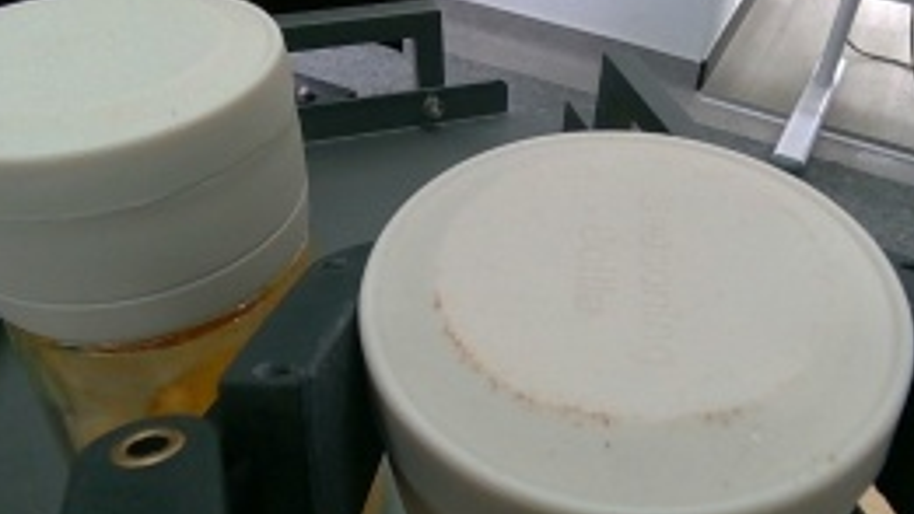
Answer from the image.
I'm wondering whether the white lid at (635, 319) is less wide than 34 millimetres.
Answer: no
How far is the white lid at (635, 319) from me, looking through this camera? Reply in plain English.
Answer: Estimated at 75 millimetres.
